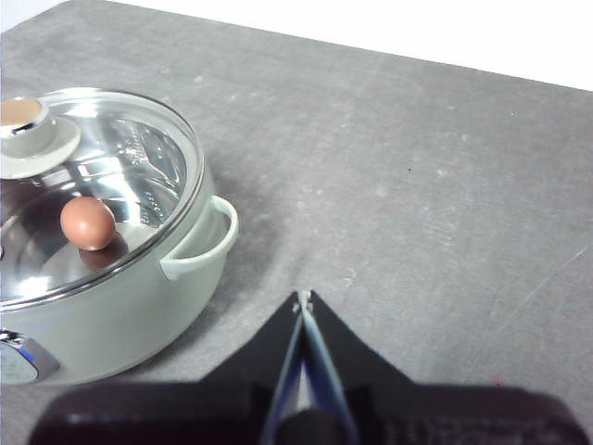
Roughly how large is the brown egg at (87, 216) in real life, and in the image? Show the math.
Real size ≈ 4.6 cm
Opposite edges: (87, 197), (87, 249)
Apparent size = 249 − 197 = 52 px
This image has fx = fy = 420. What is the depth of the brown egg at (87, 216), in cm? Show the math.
Depth = focal length × real size / apparent size = 420 × 4.6 / 52 = 37.2 cm
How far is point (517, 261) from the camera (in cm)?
43.9
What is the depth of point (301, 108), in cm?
62.6
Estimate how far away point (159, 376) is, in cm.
36.1
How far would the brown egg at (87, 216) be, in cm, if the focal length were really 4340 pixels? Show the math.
Depth = focal length × real size / apparent size = 4340 × 4.6 / 52 = 383.9 cm
